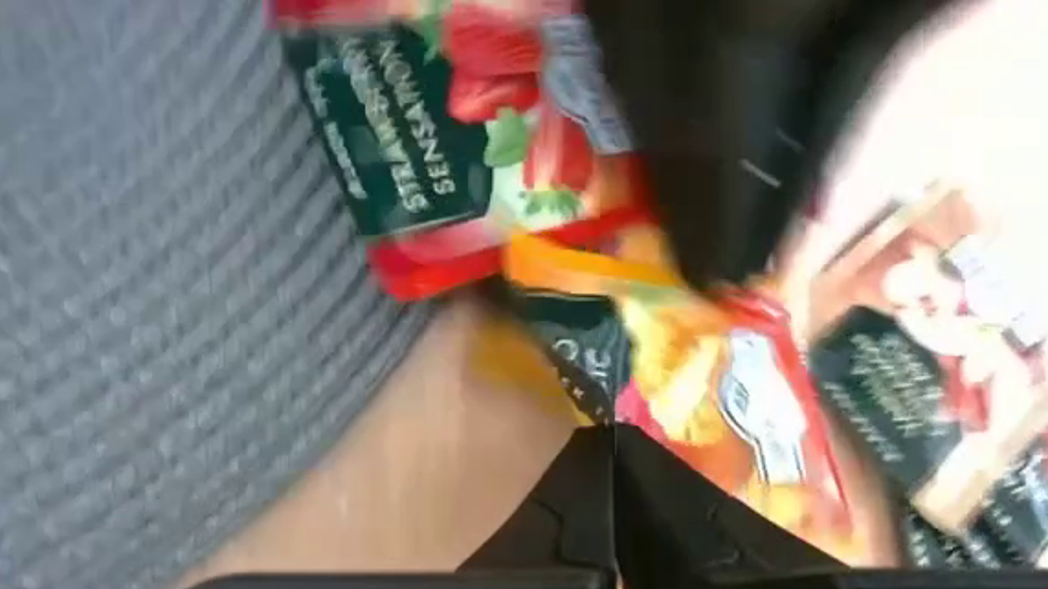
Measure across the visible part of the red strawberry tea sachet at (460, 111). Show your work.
Physical size ≈ 5.8 cm
Opposite edges: (329, 155), (597, 67)
Size in the image = √((597 − 329)² + (155 − 67)²) = 282 px
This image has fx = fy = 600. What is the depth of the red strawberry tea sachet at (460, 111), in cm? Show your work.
Depth = focal length × physical size / size in the image = 600 × 5.8 / 282 = 12.3 cm
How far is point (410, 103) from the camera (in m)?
0.112
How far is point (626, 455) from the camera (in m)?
0.090
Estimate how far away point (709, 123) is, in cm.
11.4
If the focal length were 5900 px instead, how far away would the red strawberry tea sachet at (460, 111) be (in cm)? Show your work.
Depth = focal length × physical size / size in the image = 5900 × 5.8 / 282 = 121.3 cm
